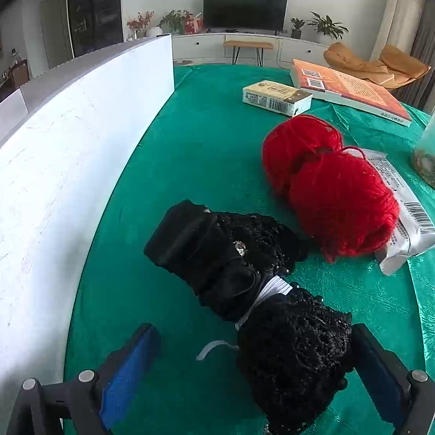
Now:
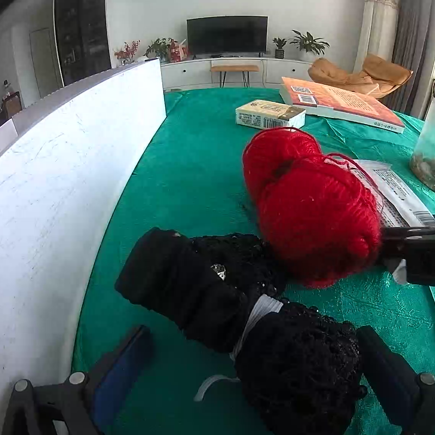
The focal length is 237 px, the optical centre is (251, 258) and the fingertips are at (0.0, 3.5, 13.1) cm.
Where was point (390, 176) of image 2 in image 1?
[384, 166]
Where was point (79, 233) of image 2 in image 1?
[85, 199]
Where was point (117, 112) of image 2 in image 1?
[126, 87]
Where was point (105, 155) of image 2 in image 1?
[112, 129]
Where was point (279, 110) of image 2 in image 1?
[286, 93]
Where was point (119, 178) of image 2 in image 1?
[125, 149]
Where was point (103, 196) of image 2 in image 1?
[109, 166]
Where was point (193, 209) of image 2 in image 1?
[193, 184]
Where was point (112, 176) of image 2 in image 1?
[118, 147]
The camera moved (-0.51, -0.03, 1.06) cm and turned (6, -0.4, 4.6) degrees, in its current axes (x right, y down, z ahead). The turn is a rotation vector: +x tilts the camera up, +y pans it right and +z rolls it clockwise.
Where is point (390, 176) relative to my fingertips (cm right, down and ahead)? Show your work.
In image 1: (384, 166)
Lens distortion: too large to triangulate
Estimated depth ~ 17.3 cm
Right of the camera ~ 12.2 cm
Down from the camera ~ -7.3 cm
From the fingertips = (right, down, depth) - fingertips = (12.2, -7.3, 17.3) - (0.0, 3.5, 13.1) = (12.2, -10.8, 4.2) cm
Between the fingers? no
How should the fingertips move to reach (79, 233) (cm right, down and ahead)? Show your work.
In image 1: (85, 199)
Lens distortion: too large to triangulate
Estimated depth ~ 11.3 cm
Right of the camera ~ -10.2 cm
Down from the camera ~ -1.5 cm
From the fingertips = (right, down, depth) - fingertips = (-10.2, -1.5, 11.3) - (0.0, 3.5, 13.1) = (-10.2, -5.0, -1.8) cm
Between the fingers? no
